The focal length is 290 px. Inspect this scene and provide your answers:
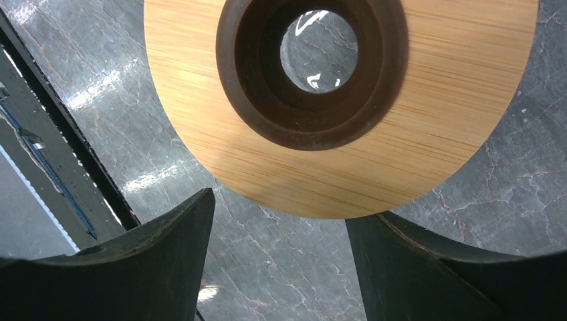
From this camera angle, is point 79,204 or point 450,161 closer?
point 450,161

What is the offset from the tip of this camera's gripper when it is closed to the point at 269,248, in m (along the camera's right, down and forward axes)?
(-0.013, 0.081, 0.175)

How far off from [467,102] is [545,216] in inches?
8.63

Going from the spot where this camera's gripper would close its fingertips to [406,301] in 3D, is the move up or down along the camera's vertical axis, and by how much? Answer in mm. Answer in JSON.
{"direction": "down", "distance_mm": 21}

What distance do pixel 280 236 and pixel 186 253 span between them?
0.213 metres

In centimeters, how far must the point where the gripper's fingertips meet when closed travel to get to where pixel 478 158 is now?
17.2

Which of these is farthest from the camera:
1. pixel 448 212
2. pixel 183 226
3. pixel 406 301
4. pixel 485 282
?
pixel 448 212

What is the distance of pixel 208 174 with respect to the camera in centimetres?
30.7

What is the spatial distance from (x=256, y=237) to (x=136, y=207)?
16.3 cm

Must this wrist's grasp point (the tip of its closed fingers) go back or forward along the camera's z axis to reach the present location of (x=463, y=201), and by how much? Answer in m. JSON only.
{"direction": "forward", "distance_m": 0.090}

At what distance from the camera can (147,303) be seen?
7.7 cm

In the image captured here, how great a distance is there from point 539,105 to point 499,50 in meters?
0.173

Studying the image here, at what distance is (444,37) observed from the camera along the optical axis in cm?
7.7

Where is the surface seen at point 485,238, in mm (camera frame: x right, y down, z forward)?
(175, 67, 247)

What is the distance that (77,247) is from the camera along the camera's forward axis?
0.432m

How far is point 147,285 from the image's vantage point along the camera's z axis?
0.077 metres

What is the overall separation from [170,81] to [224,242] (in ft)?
0.875

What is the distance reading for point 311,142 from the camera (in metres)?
0.101

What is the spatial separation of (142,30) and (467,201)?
1.062ft

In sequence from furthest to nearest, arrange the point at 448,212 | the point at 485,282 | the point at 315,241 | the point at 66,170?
the point at 66,170 → the point at 315,241 → the point at 448,212 → the point at 485,282

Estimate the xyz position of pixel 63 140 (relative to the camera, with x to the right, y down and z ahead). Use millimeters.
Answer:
(-269, -26, 351)

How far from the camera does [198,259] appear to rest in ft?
0.405

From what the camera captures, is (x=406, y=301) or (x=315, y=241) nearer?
(x=406, y=301)

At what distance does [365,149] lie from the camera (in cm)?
9.6

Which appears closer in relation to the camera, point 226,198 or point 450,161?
point 450,161

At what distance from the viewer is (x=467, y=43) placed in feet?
0.251

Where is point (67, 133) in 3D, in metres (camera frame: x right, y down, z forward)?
(-0.263, -0.034, 0.349)
